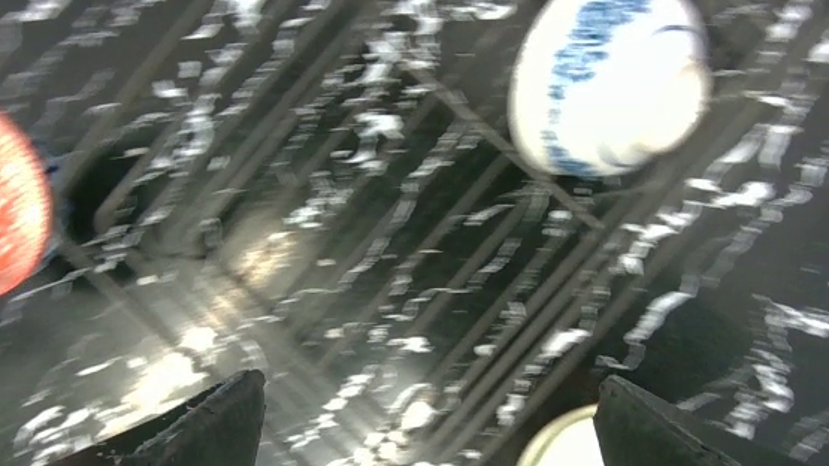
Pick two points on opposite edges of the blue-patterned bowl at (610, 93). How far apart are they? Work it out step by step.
Physical span ≈ 10.0 cm
Edge pixels: (514, 69), (708, 69)
Span in the image = 708 - 514 = 194 px
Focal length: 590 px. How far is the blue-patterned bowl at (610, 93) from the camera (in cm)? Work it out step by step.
Distance from the camera = focal length · physical span / span in the image = 590 · 10.0 / 194 = 30.4 cm
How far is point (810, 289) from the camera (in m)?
0.391
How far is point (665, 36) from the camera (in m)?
0.287
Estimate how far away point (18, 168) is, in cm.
34.7
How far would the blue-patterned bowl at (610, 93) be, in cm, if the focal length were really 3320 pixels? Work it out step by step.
Distance from the camera = focal length · physical span / span in the image = 3320 · 10.0 / 194 = 171.1 cm
